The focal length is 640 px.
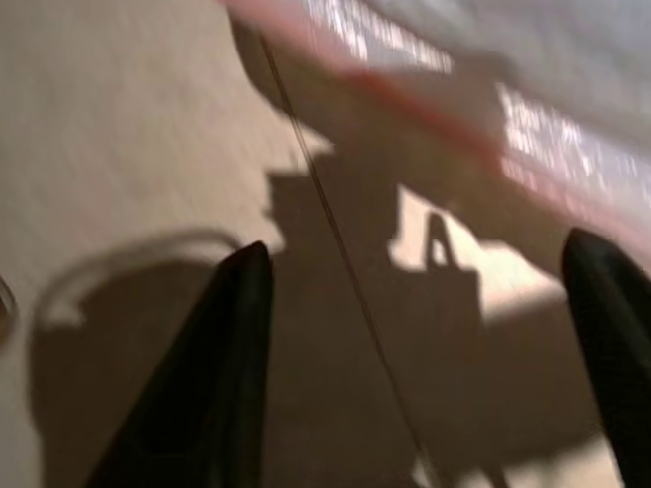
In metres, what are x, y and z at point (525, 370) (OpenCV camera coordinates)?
(0.106, 0.067, 0.329)

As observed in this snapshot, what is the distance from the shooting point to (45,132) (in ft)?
1.169

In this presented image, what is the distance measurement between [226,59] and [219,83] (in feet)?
0.042

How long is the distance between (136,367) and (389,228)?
6.45 inches

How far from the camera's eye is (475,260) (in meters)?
0.327

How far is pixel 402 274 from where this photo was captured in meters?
0.334

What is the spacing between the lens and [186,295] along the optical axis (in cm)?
35.4

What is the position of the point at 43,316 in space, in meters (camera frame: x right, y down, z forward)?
(-0.160, 0.042, 0.369)

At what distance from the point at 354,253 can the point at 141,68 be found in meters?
0.147

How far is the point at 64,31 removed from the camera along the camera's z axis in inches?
13.72

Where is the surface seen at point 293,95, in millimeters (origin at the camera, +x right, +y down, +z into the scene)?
(-16, -75, 333)

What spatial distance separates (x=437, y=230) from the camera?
328 mm

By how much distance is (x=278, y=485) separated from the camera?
0.358 m

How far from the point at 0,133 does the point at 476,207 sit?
260 millimetres

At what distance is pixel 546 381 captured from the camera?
32.8cm

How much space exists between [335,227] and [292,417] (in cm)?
10.9

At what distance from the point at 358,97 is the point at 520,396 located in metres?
0.178

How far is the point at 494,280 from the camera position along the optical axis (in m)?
0.327
